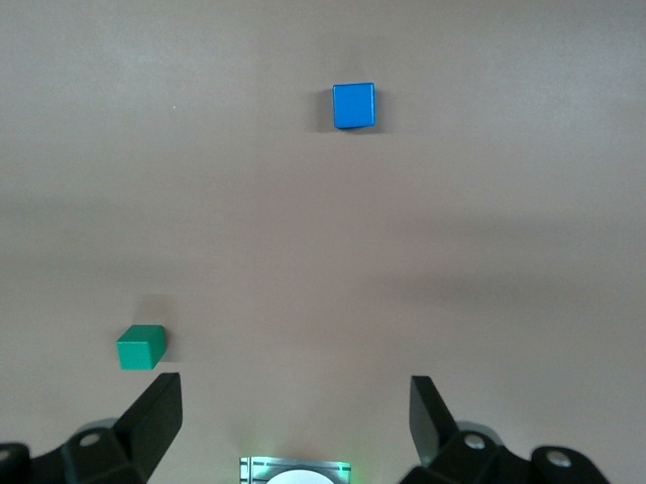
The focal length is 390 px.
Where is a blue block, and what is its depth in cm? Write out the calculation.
Position in the image: (353, 100)
Edges: (352, 84), (355, 127)
Span in pixels = √((355 − 352)² + (127 − 84)²) = 43 px
Physical span ≈ 5.0 cm
Depth = focal length × physical span ÷ span in pixels = 390 × 5.0 ÷ 43 = 45.3 cm
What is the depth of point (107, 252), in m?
0.58
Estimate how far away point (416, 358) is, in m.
0.62
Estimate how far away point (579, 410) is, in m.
0.65
